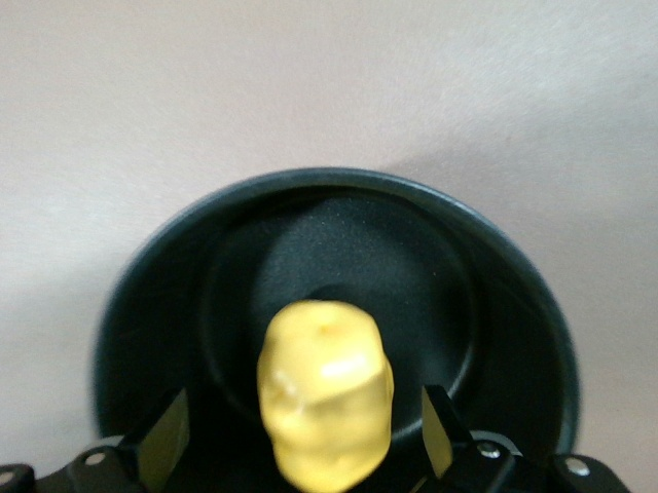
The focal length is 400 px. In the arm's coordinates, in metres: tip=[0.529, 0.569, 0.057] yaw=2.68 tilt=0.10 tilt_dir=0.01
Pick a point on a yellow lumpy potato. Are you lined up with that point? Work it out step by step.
Yellow lumpy potato: pixel (324, 404)
Going straight down, the gripper lands at: (307, 384)
Error right in the image ≈ 0.008 m
Error up in the image ≈ -0.009 m
Image right, in the arm's axes = (cos(yaw), sin(yaw)) = (cos(2.68), sin(2.68)) = (-0.895, 0.445)
Image up, in the arm's axes = (-sin(yaw), cos(yaw)) = (-0.445, -0.895)
Move = error right · image right + error up · image up = 0.008 · (-0.895, 0.445) + (-0.009) · (-0.445, -0.895) = (-0.003, 0.012) m
Target = tip + move = (0.529, 0.569) + (-0.003, 0.012) = (0.526, 0.581) m
Distance to move = √((-0.003)² + 0.012²) = 0.012 m
Lined up (within 0.02 m)? 0.012 < 0.02, so yes
